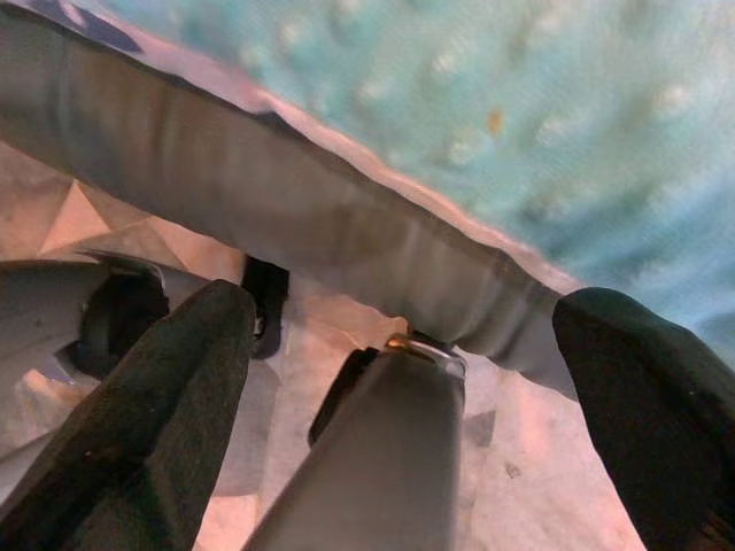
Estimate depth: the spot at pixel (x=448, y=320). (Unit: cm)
Roughly 22.3 cm
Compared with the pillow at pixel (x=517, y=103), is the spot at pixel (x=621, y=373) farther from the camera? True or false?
False
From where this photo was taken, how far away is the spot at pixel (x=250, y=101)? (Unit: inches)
Roughly 6.0 in
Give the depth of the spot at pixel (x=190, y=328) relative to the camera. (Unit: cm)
Roughly 7.9 cm
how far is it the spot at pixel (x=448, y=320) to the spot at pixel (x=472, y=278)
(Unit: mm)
Roughly 29 mm
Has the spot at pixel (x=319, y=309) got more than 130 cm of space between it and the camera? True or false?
False
